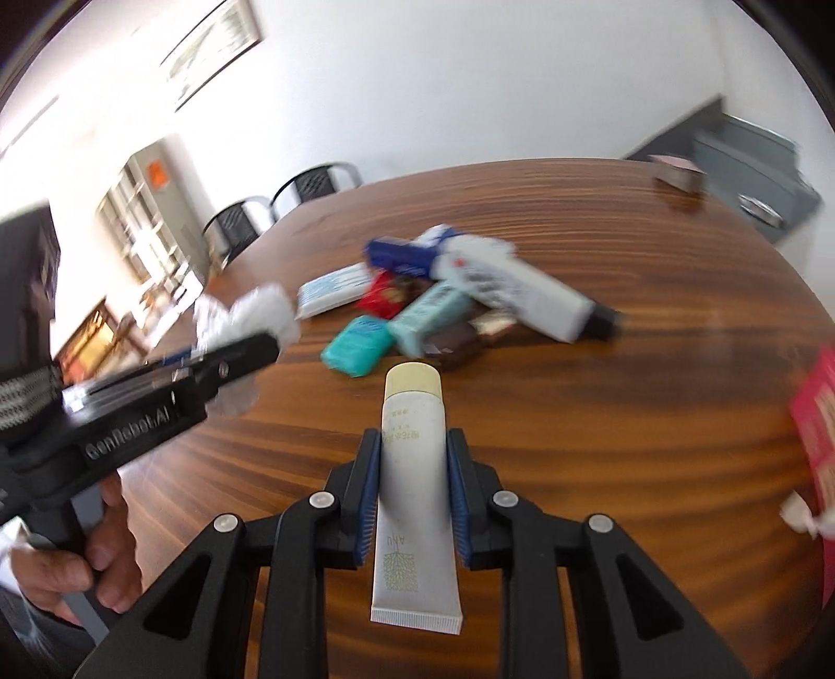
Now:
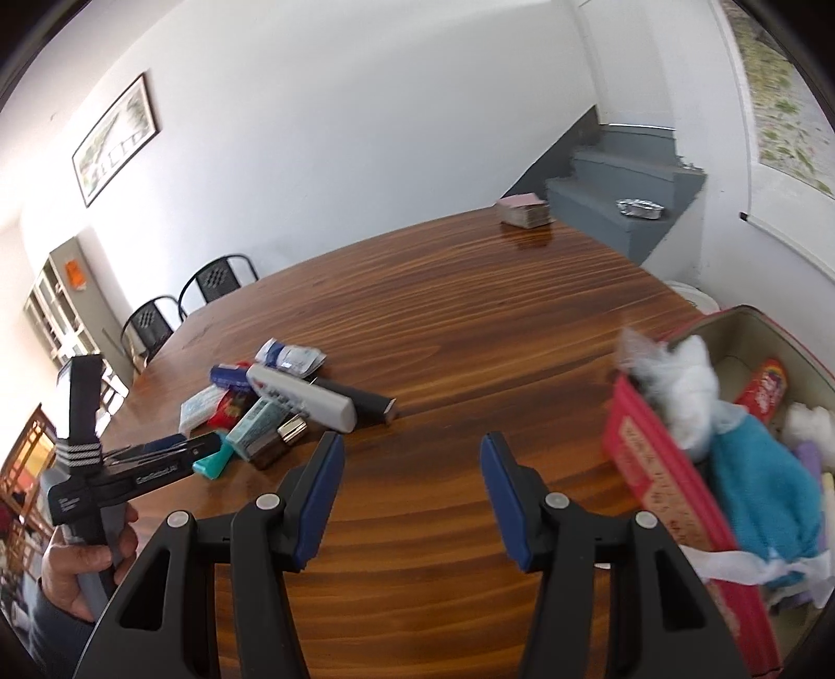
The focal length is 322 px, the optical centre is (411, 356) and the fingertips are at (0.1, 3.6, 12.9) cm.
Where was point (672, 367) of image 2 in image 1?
out of view
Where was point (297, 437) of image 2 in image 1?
[496, 337]
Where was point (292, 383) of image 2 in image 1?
[513, 266]
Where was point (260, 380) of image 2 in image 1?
[465, 255]
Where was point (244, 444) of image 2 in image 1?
[422, 335]
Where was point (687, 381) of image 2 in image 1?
out of view
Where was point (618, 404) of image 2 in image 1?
[820, 371]
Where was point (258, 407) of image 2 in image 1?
[442, 293]
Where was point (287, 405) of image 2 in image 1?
[489, 296]
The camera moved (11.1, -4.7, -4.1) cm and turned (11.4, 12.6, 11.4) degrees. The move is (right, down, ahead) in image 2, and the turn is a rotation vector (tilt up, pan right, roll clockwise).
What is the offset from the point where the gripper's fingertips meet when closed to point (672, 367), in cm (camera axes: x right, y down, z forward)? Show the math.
Same point in image 1: out of view, so can't triangulate
Estimated depth: about 12.8 cm
Right of the camera: about 13.8 cm
Down from the camera: about 0.6 cm
From the fingertips = (right, down, depth) - fingertips = (13.8, 0.6, 12.8) - (0.1, 3.6, 12.9) = (13.7, -3.0, -0.1) cm
If I closed now, would that point be between the fingertips? no
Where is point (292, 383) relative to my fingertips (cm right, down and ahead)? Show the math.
Same point in image 1: (513, 266)
Lens distortion: too large to triangulate
Estimated depth: about 24.7 cm
Right of the camera: about -9.6 cm
Down from the camera: about 2.2 cm
From the fingertips = (right, down, depth) - fingertips = (-9.6, 2.2, 24.7) - (0.1, 3.6, 12.9) = (-9.7, -1.4, 11.8) cm
If I closed now, would that point be between the fingertips? no
